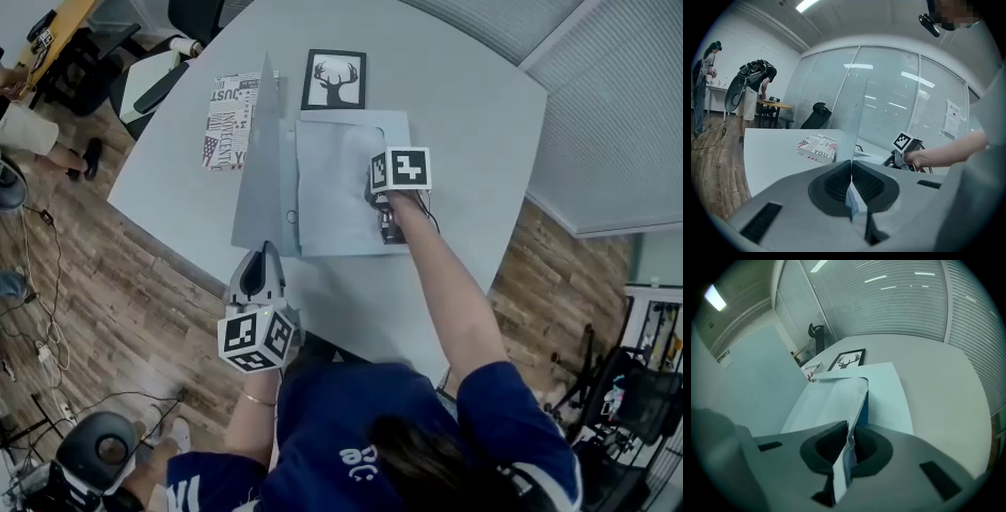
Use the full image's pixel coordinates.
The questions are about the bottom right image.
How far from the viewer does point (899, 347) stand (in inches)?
11.79

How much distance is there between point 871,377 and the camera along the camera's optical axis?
0.464 feet

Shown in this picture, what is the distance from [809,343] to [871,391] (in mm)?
1786

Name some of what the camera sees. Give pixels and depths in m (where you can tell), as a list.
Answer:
- folder (888, 393): 0.116 m
- paper (833, 402)

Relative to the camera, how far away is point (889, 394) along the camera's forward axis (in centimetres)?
11.5

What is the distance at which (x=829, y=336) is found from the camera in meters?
0.895

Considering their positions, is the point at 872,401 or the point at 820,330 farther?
the point at 820,330

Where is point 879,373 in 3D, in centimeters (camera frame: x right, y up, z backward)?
(6.3, 2.3, -14.1)

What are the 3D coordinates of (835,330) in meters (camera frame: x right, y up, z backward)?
(-0.151, 0.653, -0.764)

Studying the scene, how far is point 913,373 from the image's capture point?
181 millimetres

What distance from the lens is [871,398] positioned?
122 mm

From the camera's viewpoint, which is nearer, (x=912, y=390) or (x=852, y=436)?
(x=852, y=436)

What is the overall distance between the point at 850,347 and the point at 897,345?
0.288 m

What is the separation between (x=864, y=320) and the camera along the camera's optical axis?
50.0 cm

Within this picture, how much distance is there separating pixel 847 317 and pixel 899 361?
66.2 cm

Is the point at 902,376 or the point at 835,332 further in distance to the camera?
the point at 835,332

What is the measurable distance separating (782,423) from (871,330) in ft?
2.625

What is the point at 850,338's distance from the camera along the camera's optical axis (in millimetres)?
644
